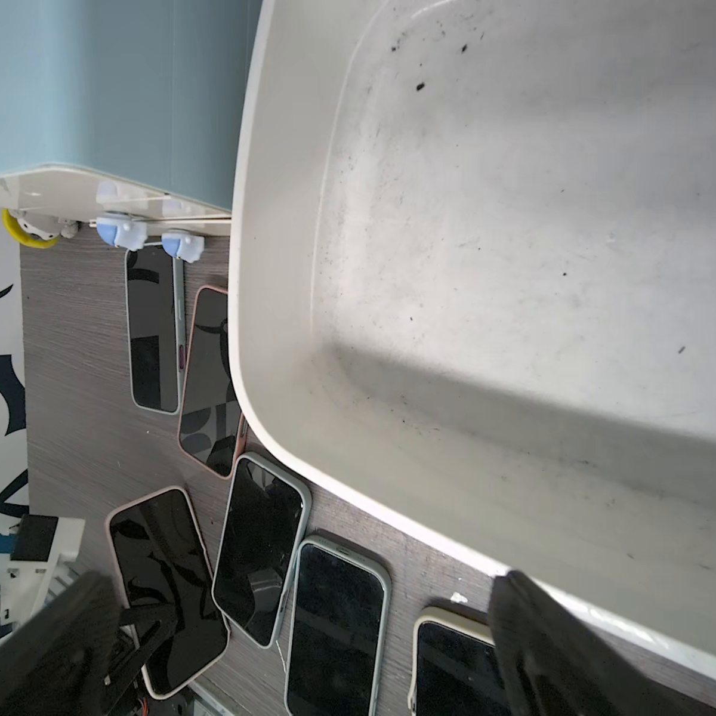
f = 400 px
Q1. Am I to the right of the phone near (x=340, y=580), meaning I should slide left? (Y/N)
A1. N

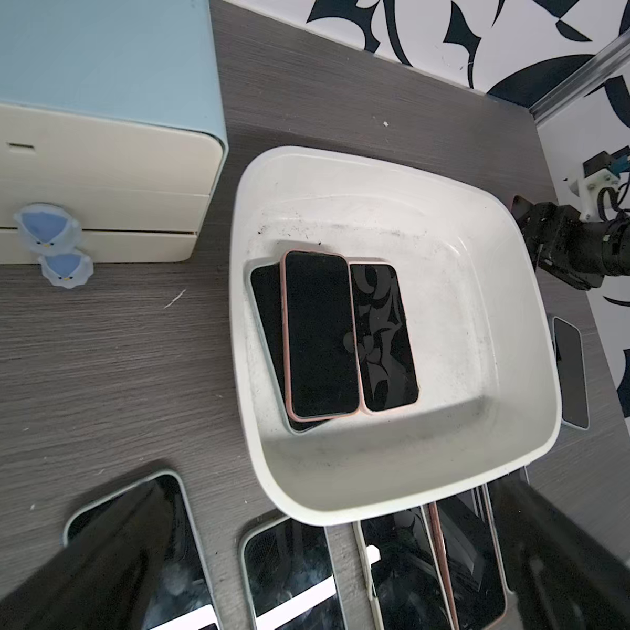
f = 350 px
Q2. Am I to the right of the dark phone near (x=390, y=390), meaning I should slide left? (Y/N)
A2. N

